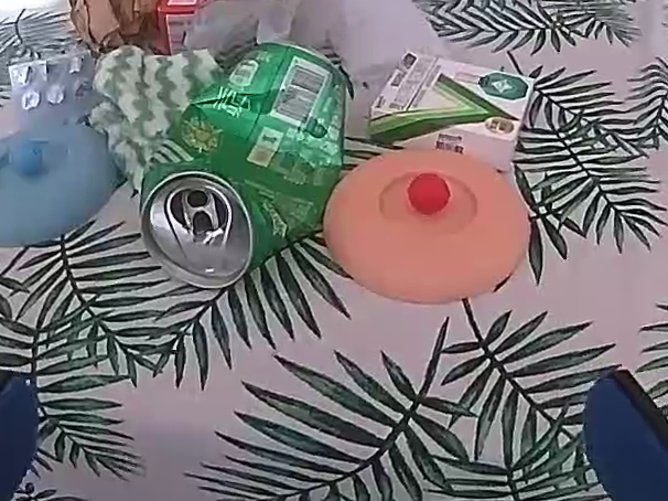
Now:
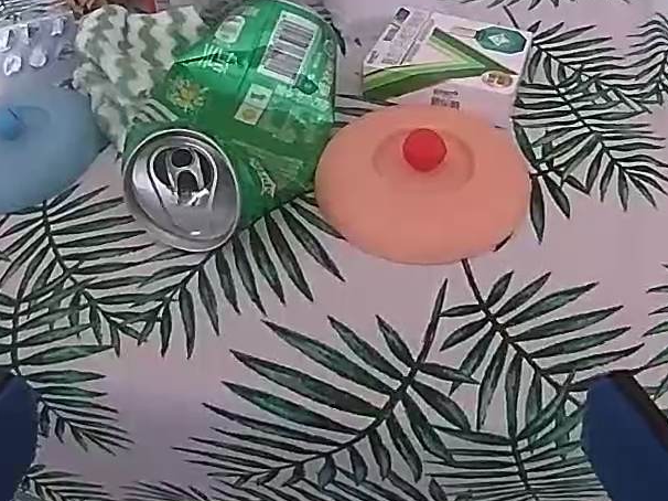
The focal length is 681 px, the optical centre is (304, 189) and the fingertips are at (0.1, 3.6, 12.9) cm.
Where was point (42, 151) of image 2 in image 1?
[60, 186]
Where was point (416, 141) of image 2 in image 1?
[420, 185]
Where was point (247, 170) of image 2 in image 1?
[259, 211]
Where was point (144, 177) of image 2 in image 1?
[161, 215]
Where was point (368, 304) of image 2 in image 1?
[373, 340]
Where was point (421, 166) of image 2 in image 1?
[425, 209]
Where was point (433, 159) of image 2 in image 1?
[437, 202]
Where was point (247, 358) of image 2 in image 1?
[257, 390]
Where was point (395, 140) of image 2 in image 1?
[401, 184]
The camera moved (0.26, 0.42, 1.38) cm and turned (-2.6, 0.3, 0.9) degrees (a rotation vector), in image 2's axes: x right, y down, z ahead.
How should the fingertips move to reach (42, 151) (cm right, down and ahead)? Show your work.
Match in image 1: (60, 186)
Lens distortion: too large to triangulate
Depth ≈ 32.1 cm
Right of the camera ≈ -13.0 cm
Down from the camera ≈ -1.9 cm
From the fingertips = (right, down, depth) - fingertips = (-13.0, -1.9, 32.1) - (0.1, 3.6, 12.9) = (-13.1, -5.5, 19.2) cm
Is that point where the fingertips would close? no
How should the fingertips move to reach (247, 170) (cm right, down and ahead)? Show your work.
Match in image 1: (259, 211)
Lens distortion: small
Corrected for the turn = (259, 211) rotated by (2.6, -0.3, -0.9) degrees = (256, 181)
Disparity in y = 181 - 170 = 11 px
Pixels from centre = 181 - 189 = -8 px
Depth = (focal length · move down - pixels from centre · move ahead) / disparity = (681 · 0.42 - (-8) · 1.38) / 11 = (286.02 - (-11.04)) / 11 = 297.06 / 11 = 27.0 cm
Right of the camera = (x - centre x) · depth / focal length = (247 - 304) · 27.0 / 681 = -2.3 cm
Down from the camera = (y - centre y) · depth / focal length = (170 - 189) · 27.0 / 681 = -0.8 cm
From the fingertips = (right, down, depth) - fingertips = (-2.3, -0.8, 27.0) - (0.1, 3.6, 12.9) = (-2.4, -4.4, 14.1) cm
Is that point where the fingertips would close? no
